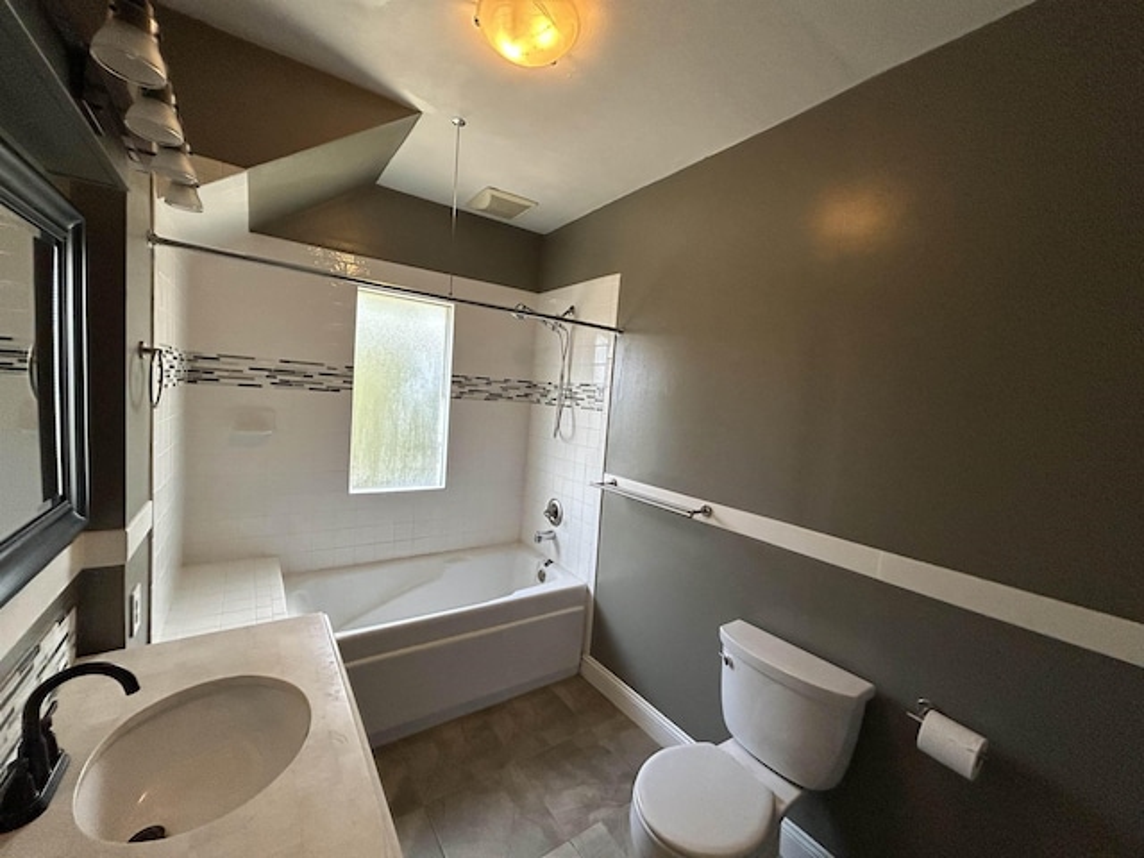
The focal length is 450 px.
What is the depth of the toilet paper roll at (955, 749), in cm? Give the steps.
Endpoints: (919, 726), (981, 762)
Physical size ~ 18.7 cm
Size in the image = sqrt((981 - 919)**2 + (762 - 726)**2) = 72 px
Depth = focal length * physical size / size in the image = 450 * 18.7 / 72 = 116.9 cm
